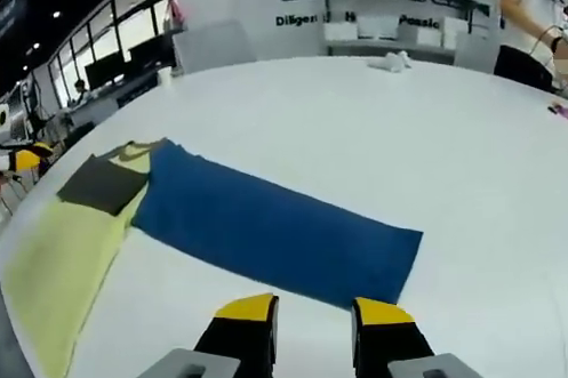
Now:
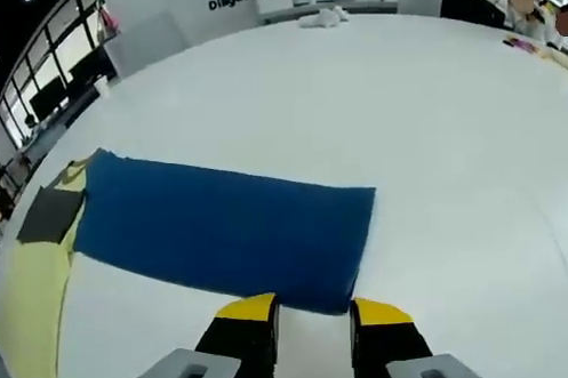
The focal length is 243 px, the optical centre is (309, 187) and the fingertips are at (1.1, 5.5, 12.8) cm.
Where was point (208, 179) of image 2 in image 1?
[271, 192]
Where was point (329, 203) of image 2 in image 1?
[378, 236]
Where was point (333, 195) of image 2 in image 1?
[383, 231]
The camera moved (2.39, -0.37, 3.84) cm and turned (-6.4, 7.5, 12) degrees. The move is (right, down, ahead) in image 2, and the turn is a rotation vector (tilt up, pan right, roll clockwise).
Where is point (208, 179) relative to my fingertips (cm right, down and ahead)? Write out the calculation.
In image 1: (271, 192)
Lens distortion: too large to triangulate
Depth by eye: about 20.4 cm
Right of the camera: about -9.1 cm
Down from the camera: about -0.7 cm
Offset = (right, down, depth) - fingertips = (-9.1, -0.7, 20.4) - (1.1, 5.5, 12.8) = (-10.2, -6.2, 7.6) cm
Between the fingers? no
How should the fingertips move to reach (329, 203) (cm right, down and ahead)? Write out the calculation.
In image 1: (378, 236)
Lens distortion: too large to triangulate
Depth by eye: about 16.8 cm
Right of the camera = (x - centre x) * depth / focal length = (329 - 309) * 16.8 / 243 = 1.4 cm
Down from the camera = (y - centre y) * depth / focal length = (203 - 187) * 16.8 / 243 = 1.1 cm
Offset = (right, down, depth) - fingertips = (1.4, 1.1, 16.8) - (1.1, 5.5, 12.8) = (0.3, -4.4, 4.0) cm
Between the fingers? no
